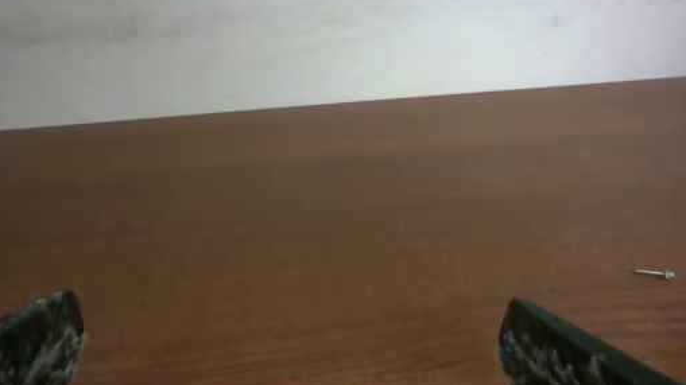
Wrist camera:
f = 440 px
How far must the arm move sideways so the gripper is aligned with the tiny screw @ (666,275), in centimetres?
right by 26.9

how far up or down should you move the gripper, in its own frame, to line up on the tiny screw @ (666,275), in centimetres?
down by 14.2

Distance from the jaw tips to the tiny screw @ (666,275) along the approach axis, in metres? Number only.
0.179

